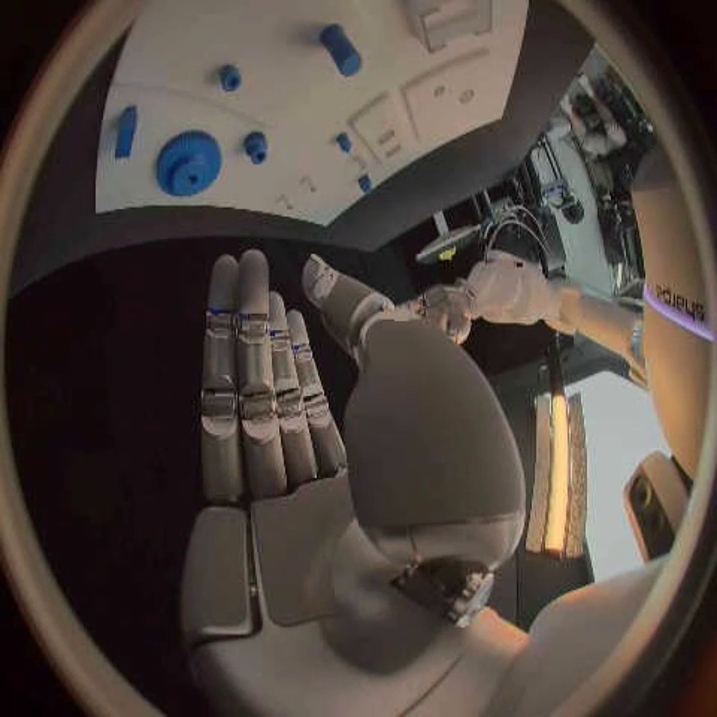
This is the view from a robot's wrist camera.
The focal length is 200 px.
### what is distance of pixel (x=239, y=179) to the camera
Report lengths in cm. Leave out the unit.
18.1

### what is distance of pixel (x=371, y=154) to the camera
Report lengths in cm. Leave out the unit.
24.1

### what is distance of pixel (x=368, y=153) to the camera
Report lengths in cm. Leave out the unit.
23.6

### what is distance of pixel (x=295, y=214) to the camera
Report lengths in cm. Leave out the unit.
31.5

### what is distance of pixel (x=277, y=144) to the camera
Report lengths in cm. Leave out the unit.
16.1

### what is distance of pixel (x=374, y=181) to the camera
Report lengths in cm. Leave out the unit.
31.7

